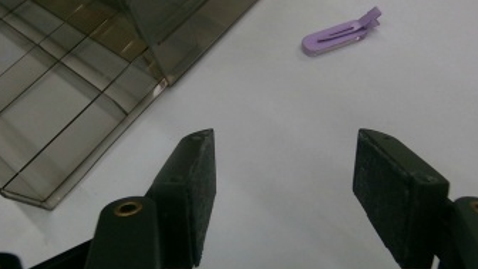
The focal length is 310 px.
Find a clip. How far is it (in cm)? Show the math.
Location: (349, 33)
Endpoints: (303, 50), (376, 19)
Size in the image = √((376 - 303)² + (50 - 19)²) = 79 px
True size ≈ 5.2 cm
Depth = focal length × true size / size in the image = 310 × 5.2 / 79 = 20.4 cm
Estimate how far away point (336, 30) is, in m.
0.20
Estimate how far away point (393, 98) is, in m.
0.18
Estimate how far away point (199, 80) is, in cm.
19.6
